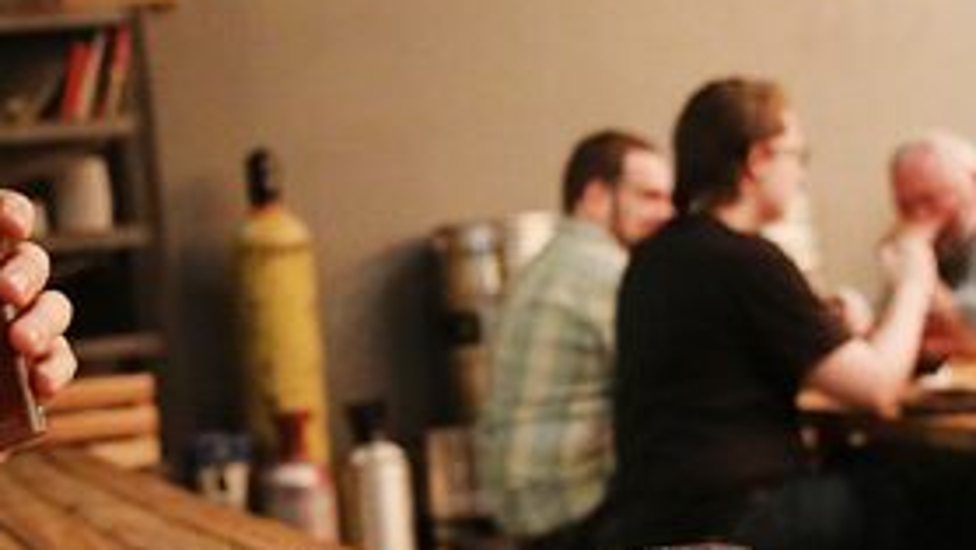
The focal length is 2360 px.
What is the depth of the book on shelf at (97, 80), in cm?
679.3
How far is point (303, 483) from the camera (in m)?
6.895
